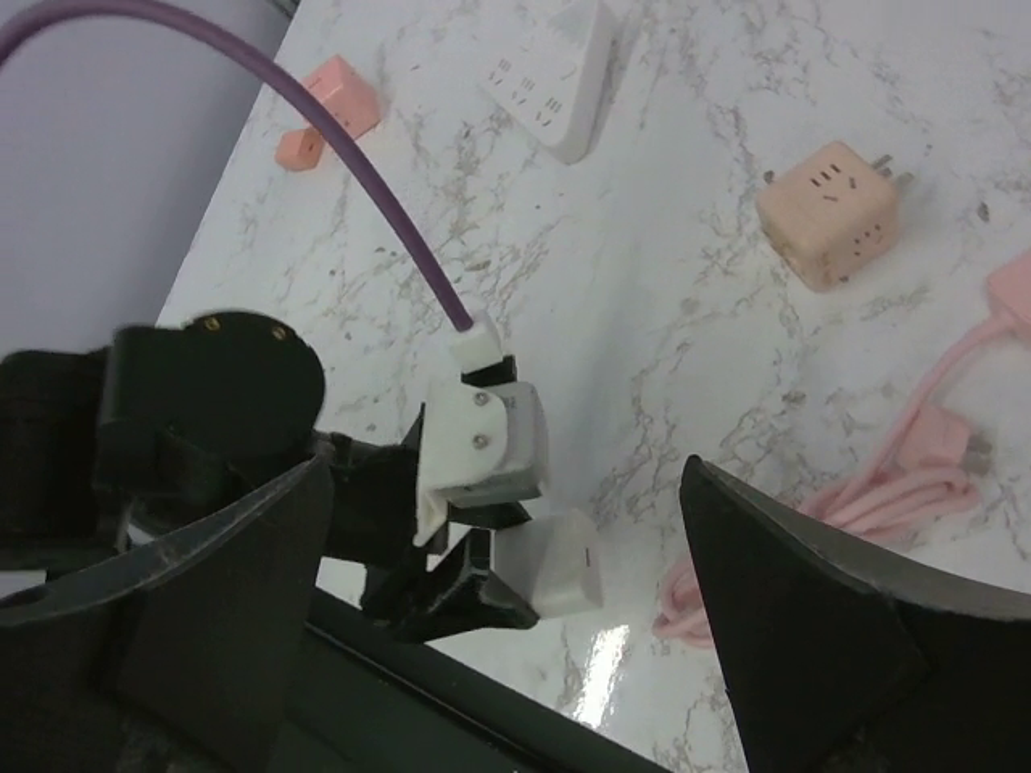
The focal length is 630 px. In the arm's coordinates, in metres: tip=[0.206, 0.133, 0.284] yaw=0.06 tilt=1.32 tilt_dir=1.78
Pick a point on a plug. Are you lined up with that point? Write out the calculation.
Plug: at (828, 216)
Spot straight below the gripper: (734, 586)
Offset right in the picture ≈ 0.090 m
Offset up in the picture ≈ 0.187 m
Picture right, in the arm's axes = (cos(yaw), sin(yaw)) = (cos(0.06), sin(0.06)) = (0.998, 0.060)
Picture up, in the arm's axes = (-sin(yaw), cos(yaw)) = (-0.060, 0.998)
Move = offset right × picture right + offset up × picture up = 0.090 × (0.998, 0.060) + 0.187 × (-0.060, 0.998) = (0.079, 0.192) m
Goal = tip + move = (0.206, 0.133) + (0.079, 0.192) = (0.285, 0.325) m
Length of the move = √(0.079² + 0.192²) = 0.208 m
Lined up (within 0.02 m)? 0.208 ≥ 0.02, so no
